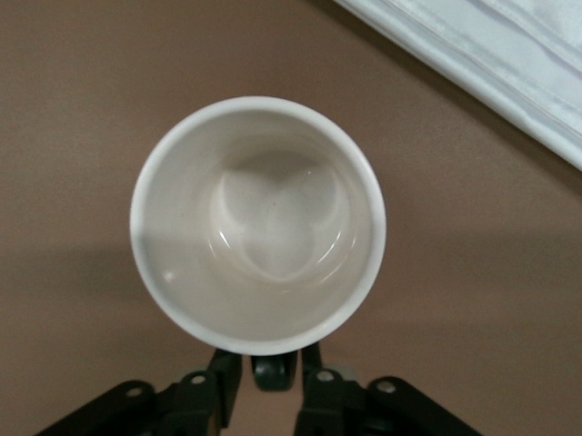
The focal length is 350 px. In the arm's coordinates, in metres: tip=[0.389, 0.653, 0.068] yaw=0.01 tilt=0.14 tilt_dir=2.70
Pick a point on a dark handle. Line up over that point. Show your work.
Dark handle: pixel (273, 371)
Spot straight below the gripper: (270, 347)
Offset right in the image ≈ 0.005 m
Offset up in the image ≈ 0.000 m
Image right, in the arm's axes = (cos(yaw), sin(yaw)) = (cos(0.01), sin(0.01)) = (1.000, 0.010)
Image up, in the arm's axes = (-sin(yaw), cos(yaw)) = (-0.010, 1.000)
Move = offset right × image right + offset up × image up = 0.005 × (1.000, 0.010) + 0.000 × (-0.010, 1.000) = (0.005, 0.000) m
New position = tip + move = (0.389, 0.653) + (0.005, 0.000) = (0.394, 0.653) m
Distance to move = √(0.005² + 0.000²) = 0.005 m
Lined up to begin with (within 0.02 m)? 0.005 < 0.02, so yes
